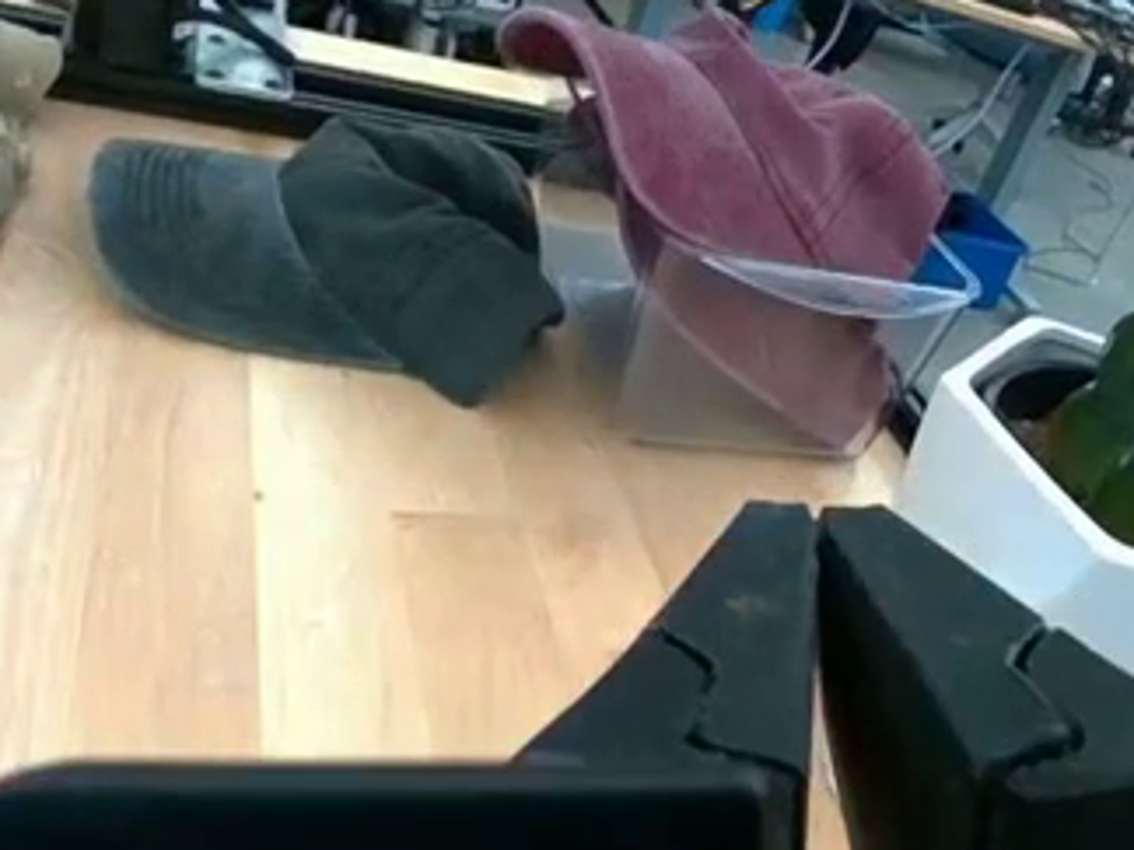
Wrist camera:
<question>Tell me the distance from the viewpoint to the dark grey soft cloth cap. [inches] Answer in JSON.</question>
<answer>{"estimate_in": 18.1}</answer>
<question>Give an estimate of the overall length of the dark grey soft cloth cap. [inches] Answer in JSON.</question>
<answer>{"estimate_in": 7.4}</answer>
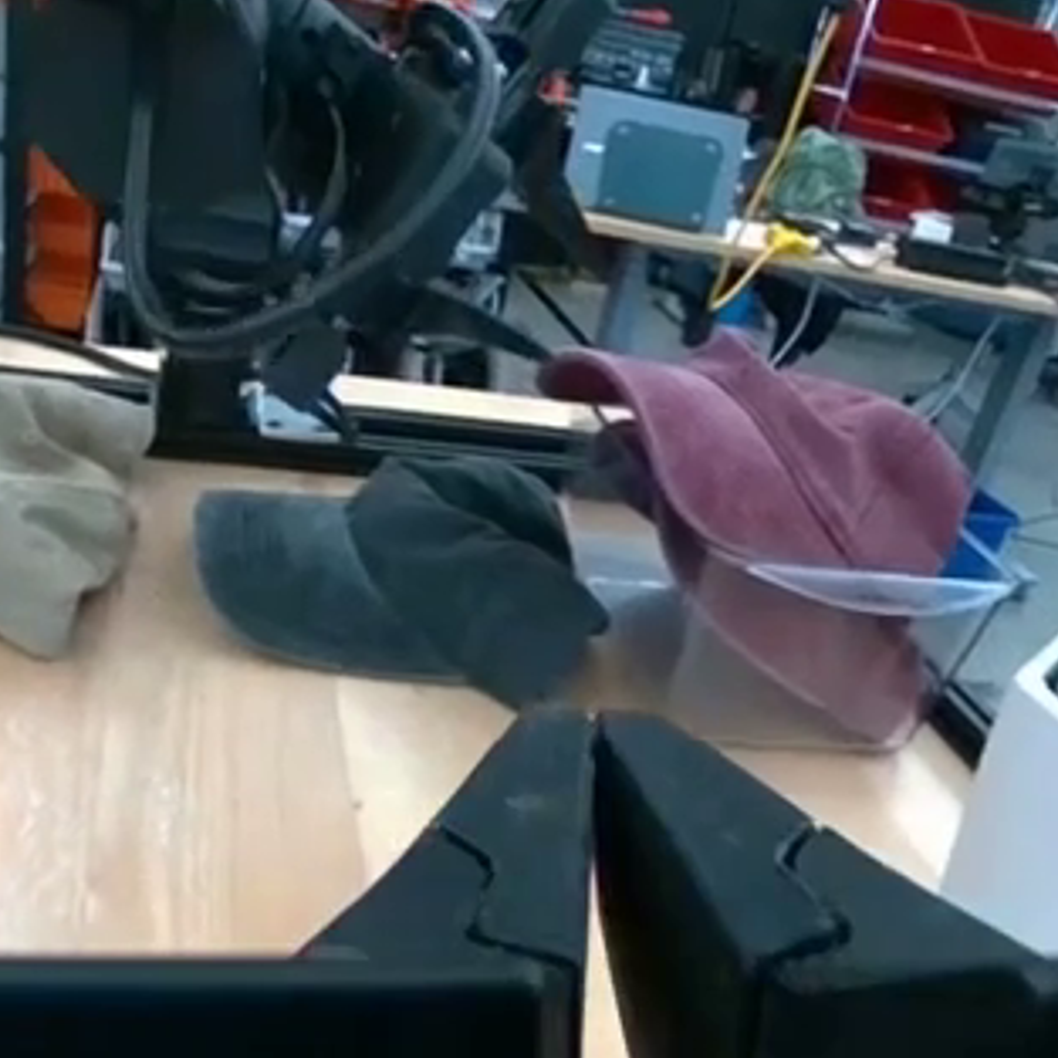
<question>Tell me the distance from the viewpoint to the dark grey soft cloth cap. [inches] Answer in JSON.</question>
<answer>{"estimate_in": 19.5}</answer>
